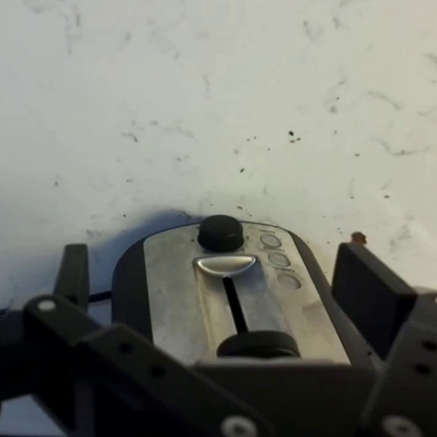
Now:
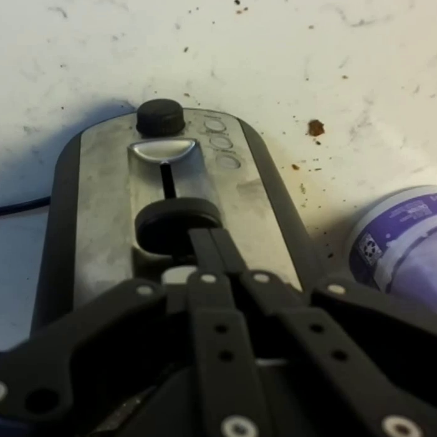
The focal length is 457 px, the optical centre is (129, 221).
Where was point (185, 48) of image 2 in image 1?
[241, 169]
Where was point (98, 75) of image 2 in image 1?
[160, 188]
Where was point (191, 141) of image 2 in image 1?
[252, 257]
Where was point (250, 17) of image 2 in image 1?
[302, 145]
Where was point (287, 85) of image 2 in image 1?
[332, 202]
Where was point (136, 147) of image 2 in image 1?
[200, 261]
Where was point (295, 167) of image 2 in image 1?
hidden
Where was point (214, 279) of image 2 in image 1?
on the gripper
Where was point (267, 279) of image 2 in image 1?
on the gripper
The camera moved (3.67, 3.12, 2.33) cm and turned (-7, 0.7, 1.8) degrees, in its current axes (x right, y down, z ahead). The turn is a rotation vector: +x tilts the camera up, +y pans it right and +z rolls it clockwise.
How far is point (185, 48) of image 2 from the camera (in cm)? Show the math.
Same point in image 1: (241, 169)
Lens distortion: small
Without the rotation = (241, 169) rotated by (7, -0.7, -1.8) degrees = (235, 108)
Parallax in y = 108 - 48 = 60 px
Pixels from centre = 108 - 221 = -113 px
Depth = (focal length * move down - pixels from centre * move ahead) / parallax = (457 * 3.12 - (-113) * 2.33) / 60 = (1425.84 - (-263.29)) / 60 = 1689.13 / 60 = 28.2 cm
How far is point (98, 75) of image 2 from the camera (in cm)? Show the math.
Same point in image 1: (160, 188)
Lens distortion: small
Without the rotation = (160, 188) rotated by (7, -0.7, -1.8) degrees = (153, 130)
Parallax in x = 153 - 98 = 55 px
Pixels from centre = 153 - 129 = 24 px
Depth = (focal length * move right - pixels from centre * move ahead) / parallax = (457 * 3.67 - 24 * 2.33) / 55 = (1677.19 - 55.92) / 55 = 1621.27 / 55 = 29.5 cm
